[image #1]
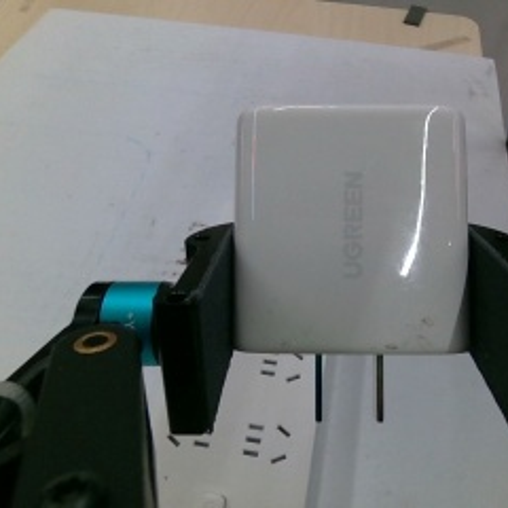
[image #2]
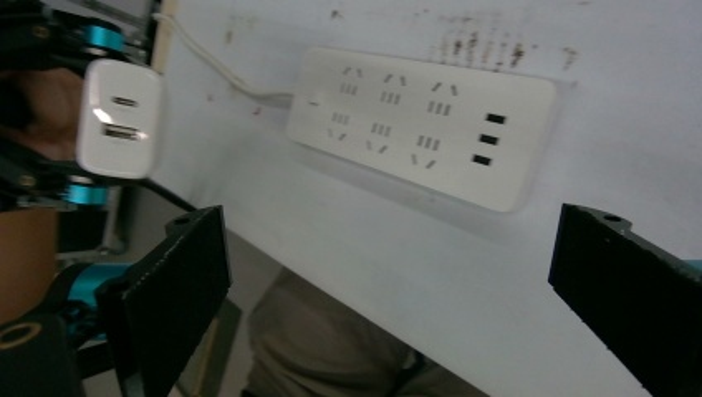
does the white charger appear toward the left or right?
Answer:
Left.
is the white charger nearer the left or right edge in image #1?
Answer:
Right.
